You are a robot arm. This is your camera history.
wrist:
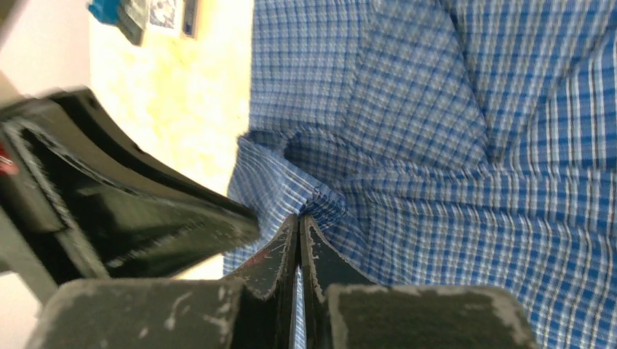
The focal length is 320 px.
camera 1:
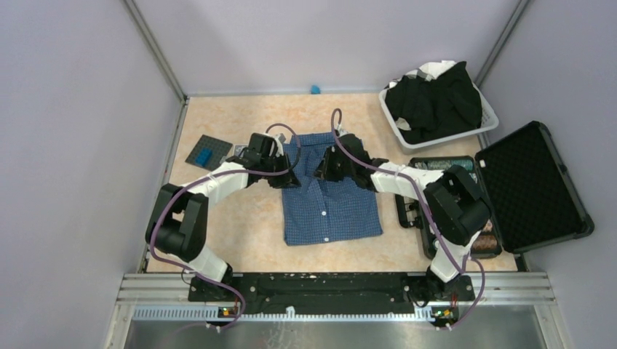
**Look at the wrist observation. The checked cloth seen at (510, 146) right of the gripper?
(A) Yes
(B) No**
A

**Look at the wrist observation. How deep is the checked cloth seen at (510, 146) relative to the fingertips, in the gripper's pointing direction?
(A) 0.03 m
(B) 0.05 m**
A

